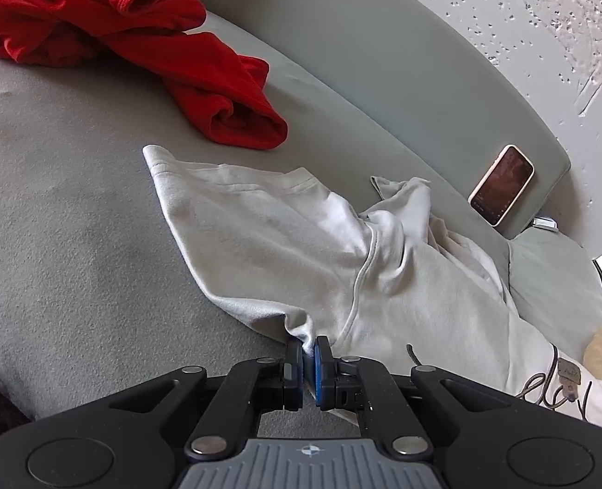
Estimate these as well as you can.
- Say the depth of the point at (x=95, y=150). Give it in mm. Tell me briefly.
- 169 mm, roughly.
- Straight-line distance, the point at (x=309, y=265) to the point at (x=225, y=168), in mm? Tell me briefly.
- It comes to 84 mm.
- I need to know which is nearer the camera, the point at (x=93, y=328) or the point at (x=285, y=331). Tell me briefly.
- The point at (x=93, y=328) sits closer.
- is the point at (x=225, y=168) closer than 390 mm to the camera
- yes
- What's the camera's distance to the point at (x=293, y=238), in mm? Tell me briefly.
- It's 203 mm away.
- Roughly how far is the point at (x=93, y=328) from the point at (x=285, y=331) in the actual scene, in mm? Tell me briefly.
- Straight line: 84 mm.
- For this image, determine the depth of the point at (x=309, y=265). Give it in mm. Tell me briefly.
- The camera is 187 mm from the point at (x=309, y=265).
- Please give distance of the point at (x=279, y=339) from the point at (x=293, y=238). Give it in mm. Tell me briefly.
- Just about 68 mm.
